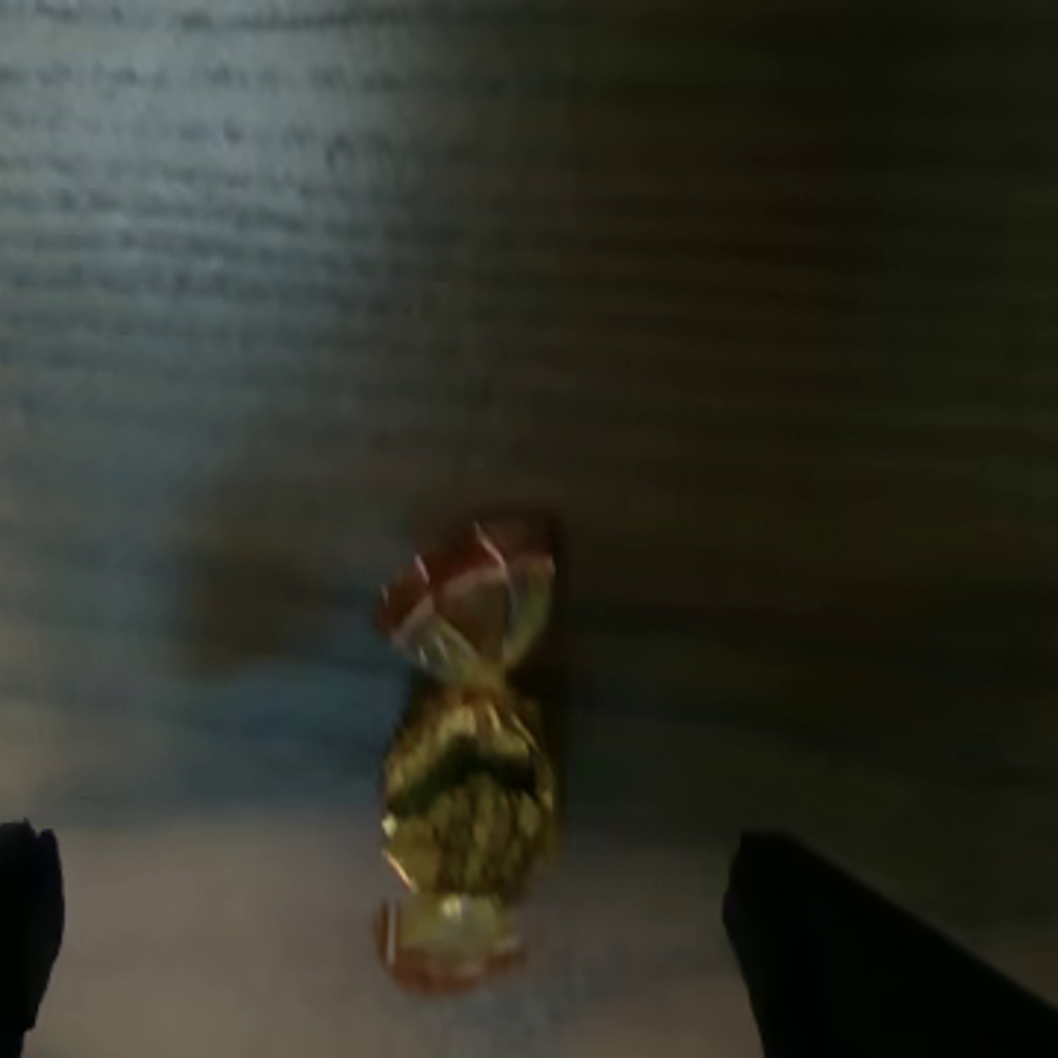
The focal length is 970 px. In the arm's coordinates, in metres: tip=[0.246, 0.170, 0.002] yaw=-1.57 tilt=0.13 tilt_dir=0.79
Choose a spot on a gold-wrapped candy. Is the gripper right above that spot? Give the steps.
Gold-wrapped candy: at (465, 603)
Spot straight below the gripper: (417, 782)
Error right in the picture ≈ 0.004 m
Error up in the picture ≈ 0.019 m
Picture right, in the arm's axes = (cos(yaw), sin(yaw)) = (cos(-1.57), sin(-1.57)) = (0.001, -1.000)
Picture up, in the arm's axes = (-sin(yaw), cos(yaw)) = (1.000, 0.001)
Move = error right * picture right + error up * picture up = 0.004 * (0.001, -1.000) + 0.019 * (1.000, 0.001) = (0.019, -0.004) m
Target = tip + move = (0.246, 0.170) + (0.019, -0.004) = (0.265, 0.166) m
Length of the move = sqrt(0.019^2 + (-0.004)^2) = 0.019 m
Lined up (within 0.02 m)? 0.019 < 0.02, so yes
